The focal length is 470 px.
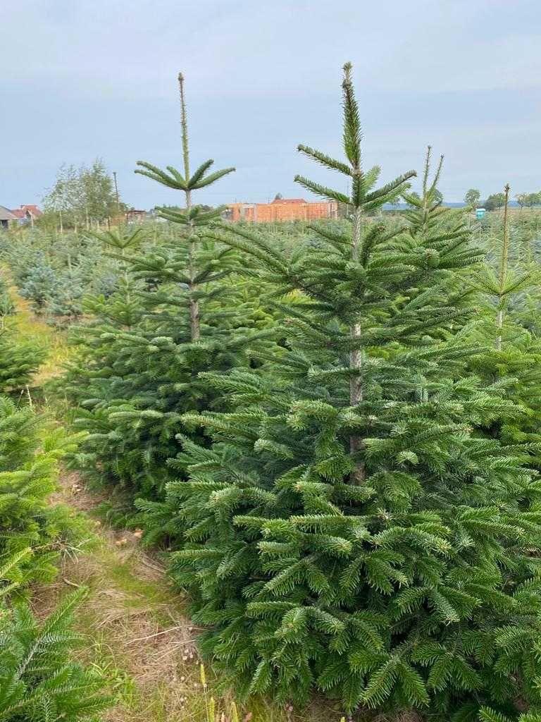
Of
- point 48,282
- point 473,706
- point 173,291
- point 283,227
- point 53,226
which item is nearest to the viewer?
point 473,706

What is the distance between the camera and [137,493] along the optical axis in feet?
13.3

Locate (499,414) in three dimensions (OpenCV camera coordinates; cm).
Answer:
(133, 31, 275)

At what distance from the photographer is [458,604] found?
7.14 ft

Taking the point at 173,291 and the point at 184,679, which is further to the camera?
the point at 173,291

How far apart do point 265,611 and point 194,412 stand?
5.88ft

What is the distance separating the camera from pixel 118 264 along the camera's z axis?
379 inches

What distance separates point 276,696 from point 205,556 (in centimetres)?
74

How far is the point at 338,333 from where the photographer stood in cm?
262

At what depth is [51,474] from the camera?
2961 mm

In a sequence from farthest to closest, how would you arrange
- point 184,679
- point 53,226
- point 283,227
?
1. point 283,227
2. point 53,226
3. point 184,679

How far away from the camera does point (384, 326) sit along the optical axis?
2.75 metres

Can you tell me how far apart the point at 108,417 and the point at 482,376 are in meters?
3.03

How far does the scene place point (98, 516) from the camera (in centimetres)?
414

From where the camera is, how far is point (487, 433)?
12.7 feet

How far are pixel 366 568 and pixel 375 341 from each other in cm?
111

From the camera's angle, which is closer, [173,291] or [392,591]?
[392,591]

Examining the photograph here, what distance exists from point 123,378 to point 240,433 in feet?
8.04

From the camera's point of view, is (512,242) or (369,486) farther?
(512,242)

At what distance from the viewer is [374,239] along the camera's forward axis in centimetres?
219

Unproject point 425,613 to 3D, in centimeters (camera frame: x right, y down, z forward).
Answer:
(78, 126, 237)

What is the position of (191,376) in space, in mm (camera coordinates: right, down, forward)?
(-678, 136, 4062)

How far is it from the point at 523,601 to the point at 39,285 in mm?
11747
